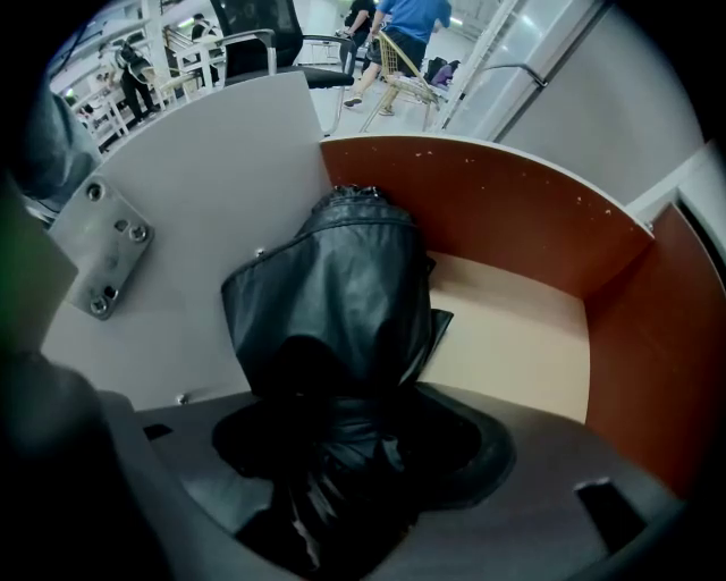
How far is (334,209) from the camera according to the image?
0.103 meters

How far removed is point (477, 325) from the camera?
10.9 centimetres

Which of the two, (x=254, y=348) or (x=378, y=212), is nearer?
(x=254, y=348)

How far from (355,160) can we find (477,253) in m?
0.120

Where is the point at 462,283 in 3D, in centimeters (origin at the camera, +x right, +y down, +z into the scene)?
(8.1, -0.8, 12.6)

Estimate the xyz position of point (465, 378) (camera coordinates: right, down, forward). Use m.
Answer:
(0.067, 0.055, 0.094)

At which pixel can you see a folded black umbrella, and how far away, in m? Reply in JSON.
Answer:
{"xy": [339, 295], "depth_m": 0.083}

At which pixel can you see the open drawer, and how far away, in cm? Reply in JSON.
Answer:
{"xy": [512, 216], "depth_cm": 8.7}

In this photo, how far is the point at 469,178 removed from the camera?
8.4 cm

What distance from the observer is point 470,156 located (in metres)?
0.072

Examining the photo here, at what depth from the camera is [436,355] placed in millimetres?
105

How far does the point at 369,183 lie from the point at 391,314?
9.9cm

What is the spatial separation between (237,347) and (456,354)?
130 mm

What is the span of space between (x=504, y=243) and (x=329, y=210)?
0.427ft

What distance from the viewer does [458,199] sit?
98 millimetres

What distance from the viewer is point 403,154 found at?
8.9 centimetres

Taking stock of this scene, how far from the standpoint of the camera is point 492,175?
2.93 inches

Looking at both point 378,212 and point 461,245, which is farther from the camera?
point 461,245

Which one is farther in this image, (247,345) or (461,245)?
(461,245)
